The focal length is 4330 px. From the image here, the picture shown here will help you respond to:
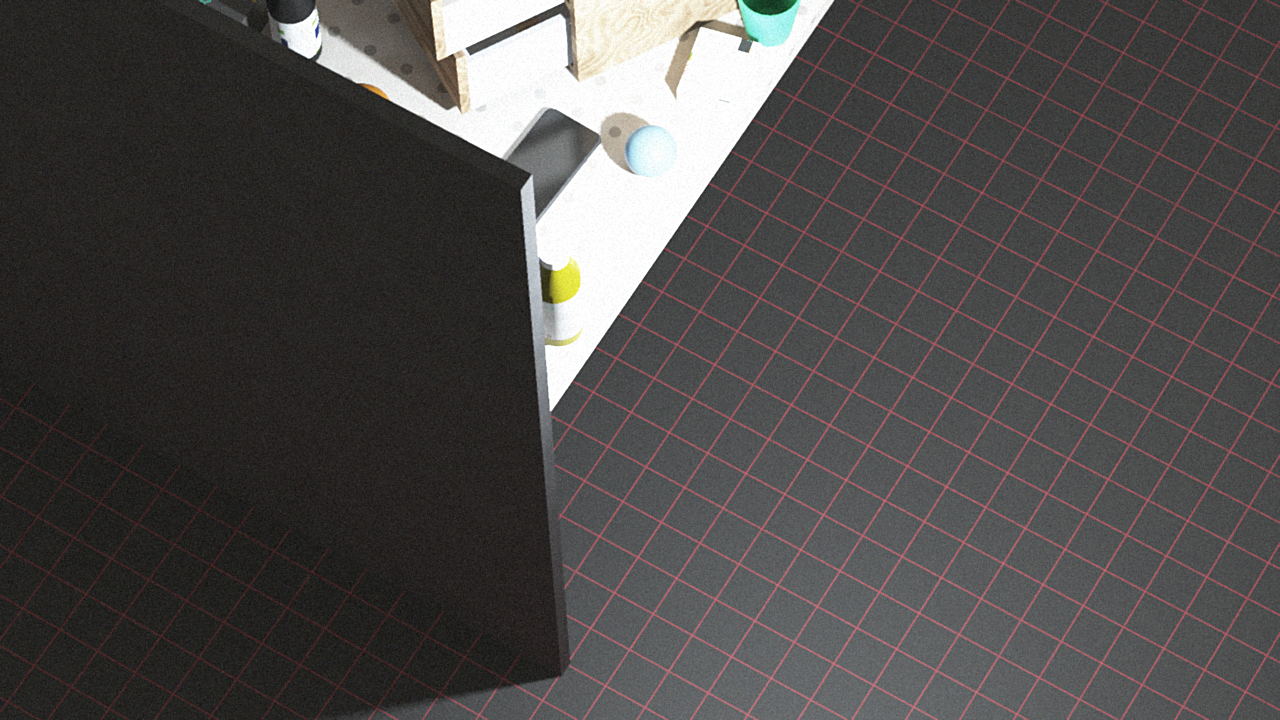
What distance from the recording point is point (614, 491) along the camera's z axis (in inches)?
201.88

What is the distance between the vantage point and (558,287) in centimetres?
439.5

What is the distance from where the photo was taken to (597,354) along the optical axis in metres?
5.214

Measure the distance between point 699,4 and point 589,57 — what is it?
13.4 centimetres

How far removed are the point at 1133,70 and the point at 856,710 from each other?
934 millimetres

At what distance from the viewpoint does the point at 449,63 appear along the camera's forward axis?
14.947 feet

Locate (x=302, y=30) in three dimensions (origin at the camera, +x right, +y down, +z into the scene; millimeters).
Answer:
(-358, -350, 4599)

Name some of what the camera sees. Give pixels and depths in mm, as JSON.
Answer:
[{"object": "bottle", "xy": [560, 294], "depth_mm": 4401}, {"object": "ball", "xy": [651, 151], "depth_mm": 4545}]

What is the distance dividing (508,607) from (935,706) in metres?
0.508

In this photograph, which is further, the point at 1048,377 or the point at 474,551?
the point at 1048,377

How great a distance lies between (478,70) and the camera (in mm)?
4561

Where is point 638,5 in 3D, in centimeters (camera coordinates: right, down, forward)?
(-0.2, -37.4, 457.5)

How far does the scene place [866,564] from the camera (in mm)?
5078

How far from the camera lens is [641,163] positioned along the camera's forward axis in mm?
4551

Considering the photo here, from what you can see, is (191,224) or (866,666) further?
(866,666)

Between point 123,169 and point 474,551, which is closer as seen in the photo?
point 123,169

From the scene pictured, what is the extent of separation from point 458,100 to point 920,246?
87.3 cm

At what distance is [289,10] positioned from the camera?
4.566 m
